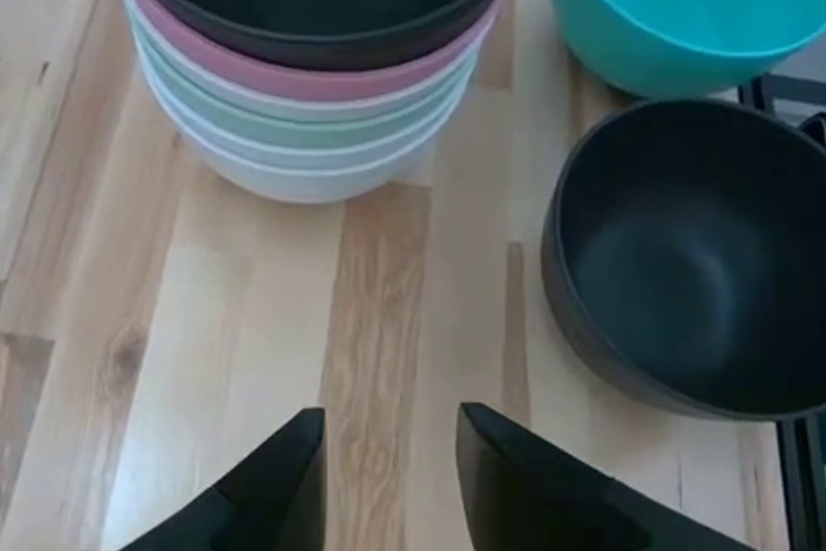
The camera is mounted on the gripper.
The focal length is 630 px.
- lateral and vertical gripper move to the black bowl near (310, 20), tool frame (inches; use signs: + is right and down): [-0.8, -3.4]
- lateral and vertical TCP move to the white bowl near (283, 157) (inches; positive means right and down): [-1.2, -1.3]
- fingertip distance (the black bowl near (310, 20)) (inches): 8.2
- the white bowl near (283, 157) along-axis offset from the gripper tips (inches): 6.5
